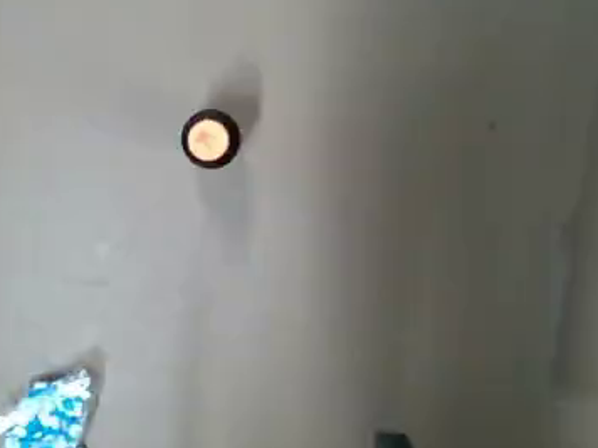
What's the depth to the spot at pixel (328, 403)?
The depth is 599mm.
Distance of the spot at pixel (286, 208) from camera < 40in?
yes
